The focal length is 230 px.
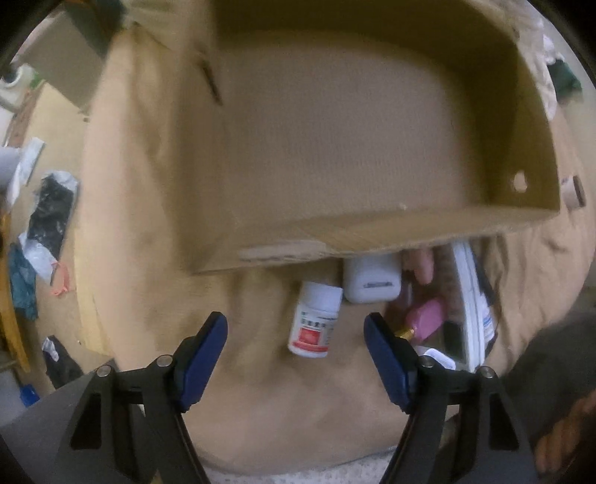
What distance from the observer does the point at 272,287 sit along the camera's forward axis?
0.154 m

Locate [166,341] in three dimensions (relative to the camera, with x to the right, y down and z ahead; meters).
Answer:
(-0.098, 0.067, 0.145)

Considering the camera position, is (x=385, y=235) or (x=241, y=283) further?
(x=241, y=283)

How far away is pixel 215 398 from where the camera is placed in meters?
0.147

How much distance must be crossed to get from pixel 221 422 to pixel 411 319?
173mm

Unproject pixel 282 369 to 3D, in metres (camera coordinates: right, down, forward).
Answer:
(-0.010, 0.085, 0.153)

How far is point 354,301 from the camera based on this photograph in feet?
0.502

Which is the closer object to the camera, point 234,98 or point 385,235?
point 385,235

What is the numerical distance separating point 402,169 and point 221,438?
277mm

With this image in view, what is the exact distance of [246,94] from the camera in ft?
0.452

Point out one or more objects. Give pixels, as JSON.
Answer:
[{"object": "floor", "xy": [91, 260]}]

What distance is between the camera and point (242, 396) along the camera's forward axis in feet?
0.489

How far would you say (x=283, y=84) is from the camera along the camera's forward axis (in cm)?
14.0

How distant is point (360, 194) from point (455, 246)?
0.081 m

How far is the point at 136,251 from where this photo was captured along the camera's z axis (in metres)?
0.146

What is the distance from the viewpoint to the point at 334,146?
0.154m

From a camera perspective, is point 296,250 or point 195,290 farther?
point 195,290

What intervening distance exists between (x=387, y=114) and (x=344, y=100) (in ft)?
0.131
